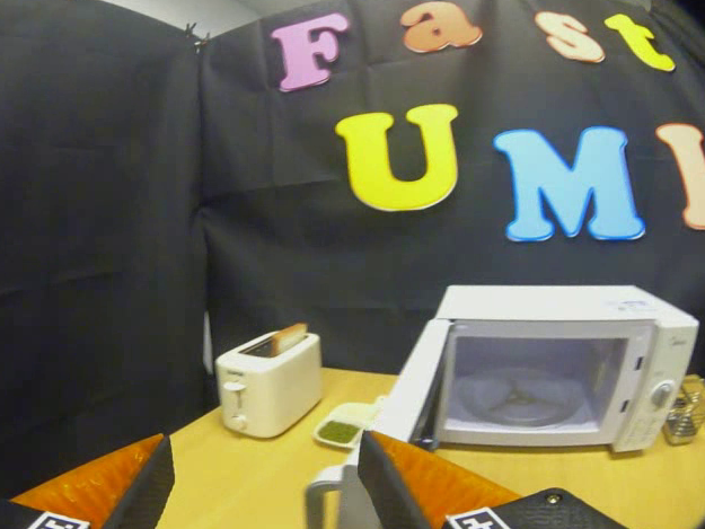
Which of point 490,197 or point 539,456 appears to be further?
point 490,197

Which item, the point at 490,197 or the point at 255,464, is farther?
the point at 490,197

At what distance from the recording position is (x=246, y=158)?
1.021 metres

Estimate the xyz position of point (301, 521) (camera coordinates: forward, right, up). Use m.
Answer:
(0.352, -0.041, -0.366)

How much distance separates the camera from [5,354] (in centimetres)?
47.8

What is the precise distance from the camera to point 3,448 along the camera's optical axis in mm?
414

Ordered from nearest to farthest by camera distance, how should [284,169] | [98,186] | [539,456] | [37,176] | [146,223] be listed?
[539,456] < [37,176] < [98,186] < [146,223] < [284,169]

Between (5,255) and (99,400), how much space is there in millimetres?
463

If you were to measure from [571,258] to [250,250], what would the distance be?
85.6 centimetres

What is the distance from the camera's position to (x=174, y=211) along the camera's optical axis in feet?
3.070

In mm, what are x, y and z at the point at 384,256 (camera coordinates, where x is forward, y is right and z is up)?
(927, 80, 23)

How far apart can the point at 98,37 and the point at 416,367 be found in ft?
3.853

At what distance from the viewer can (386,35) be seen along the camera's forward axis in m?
0.893

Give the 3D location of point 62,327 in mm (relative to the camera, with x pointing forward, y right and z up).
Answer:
(615, -627, -150)

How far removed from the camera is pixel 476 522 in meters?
0.067

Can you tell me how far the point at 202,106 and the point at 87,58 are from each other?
1.449ft

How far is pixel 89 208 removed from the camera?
27.38 inches

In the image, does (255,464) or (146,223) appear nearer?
(255,464)

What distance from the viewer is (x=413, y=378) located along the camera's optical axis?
0.309 m

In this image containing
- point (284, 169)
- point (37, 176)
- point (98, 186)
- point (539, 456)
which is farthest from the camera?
point (284, 169)

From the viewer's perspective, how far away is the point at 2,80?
43.6cm

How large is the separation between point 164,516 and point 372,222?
0.836m

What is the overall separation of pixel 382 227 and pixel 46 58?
3.324ft
